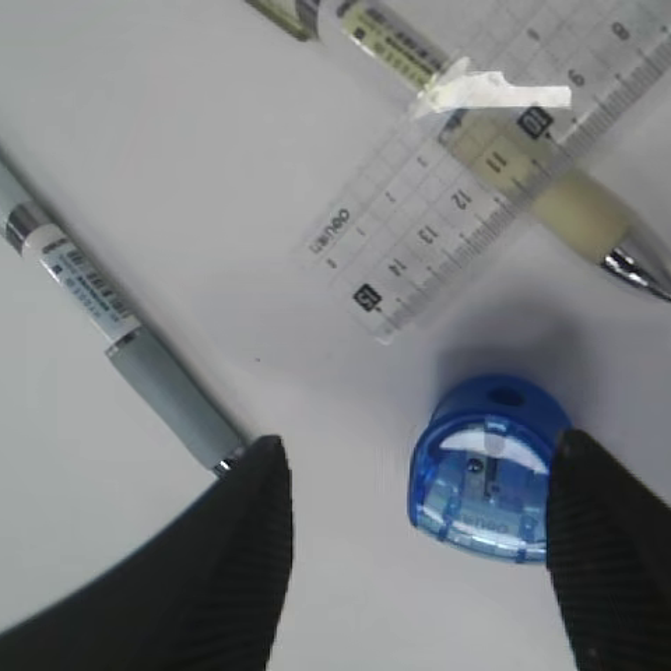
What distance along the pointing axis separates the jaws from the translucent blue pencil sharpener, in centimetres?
2.0 centimetres more.
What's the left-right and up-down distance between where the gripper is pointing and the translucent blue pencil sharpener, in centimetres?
That's 1.5 centimetres to the right and 1.7 centimetres down.
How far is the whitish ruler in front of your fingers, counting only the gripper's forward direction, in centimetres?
About 3.3 centimetres, forward only.
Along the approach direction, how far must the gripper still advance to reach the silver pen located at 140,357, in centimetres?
Looks like 5.7 centimetres.
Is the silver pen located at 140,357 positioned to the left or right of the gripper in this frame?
Left!
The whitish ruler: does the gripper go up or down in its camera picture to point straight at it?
Up, in the image.
